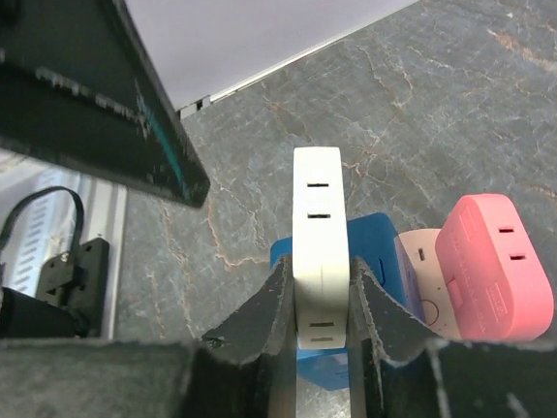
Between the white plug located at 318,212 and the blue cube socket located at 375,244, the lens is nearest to the white plug.
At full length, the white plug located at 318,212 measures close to 6.8 cm.
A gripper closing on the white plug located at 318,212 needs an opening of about 1.6 cm.
